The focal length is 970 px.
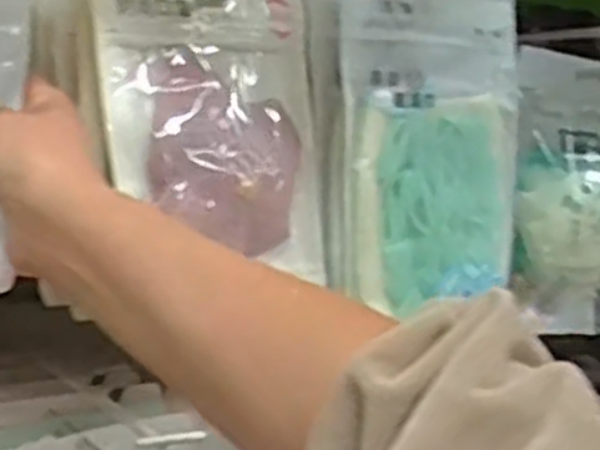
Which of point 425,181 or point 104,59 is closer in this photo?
point 104,59

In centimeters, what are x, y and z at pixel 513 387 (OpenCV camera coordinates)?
(6.4, 4.9, 31.1)

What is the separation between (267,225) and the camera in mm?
570

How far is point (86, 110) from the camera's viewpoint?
0.493 meters

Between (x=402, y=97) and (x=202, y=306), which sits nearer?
(x=202, y=306)

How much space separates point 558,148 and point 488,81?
0.443 ft

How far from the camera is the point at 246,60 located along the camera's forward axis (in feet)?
1.877

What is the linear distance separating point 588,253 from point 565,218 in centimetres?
3.6

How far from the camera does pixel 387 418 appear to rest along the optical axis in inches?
12.07

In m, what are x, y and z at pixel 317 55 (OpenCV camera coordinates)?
(0.011, -0.107, 0.615)

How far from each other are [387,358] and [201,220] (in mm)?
230

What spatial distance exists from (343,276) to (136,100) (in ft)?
0.610

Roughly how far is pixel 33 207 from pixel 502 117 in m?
0.371

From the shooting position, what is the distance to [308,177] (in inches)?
23.87

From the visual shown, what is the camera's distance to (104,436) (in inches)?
23.51

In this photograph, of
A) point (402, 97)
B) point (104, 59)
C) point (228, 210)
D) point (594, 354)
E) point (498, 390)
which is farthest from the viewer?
point (594, 354)

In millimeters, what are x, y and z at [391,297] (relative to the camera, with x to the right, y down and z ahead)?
(56, 45, 623)

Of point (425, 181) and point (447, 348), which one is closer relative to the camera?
point (447, 348)

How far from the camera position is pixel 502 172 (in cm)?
68.5

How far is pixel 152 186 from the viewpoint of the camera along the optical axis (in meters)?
0.509

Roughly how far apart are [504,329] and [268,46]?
12.00 inches

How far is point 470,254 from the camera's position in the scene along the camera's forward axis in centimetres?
65.6

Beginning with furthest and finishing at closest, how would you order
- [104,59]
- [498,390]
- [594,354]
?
1. [594,354]
2. [104,59]
3. [498,390]
